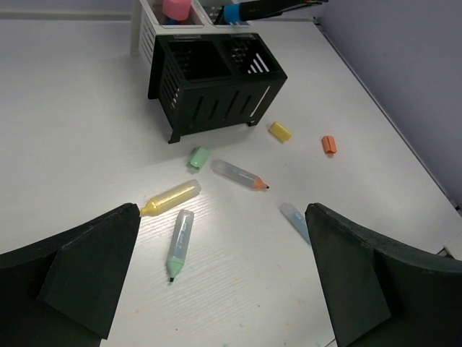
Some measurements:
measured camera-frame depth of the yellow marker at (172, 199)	42.0 centimetres
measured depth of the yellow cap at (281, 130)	55.8 centimetres
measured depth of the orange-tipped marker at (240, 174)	48.2 centimetres
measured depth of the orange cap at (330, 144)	59.3 centimetres
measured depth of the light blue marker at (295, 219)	47.8 centimetres
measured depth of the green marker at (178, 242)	39.3 centimetres
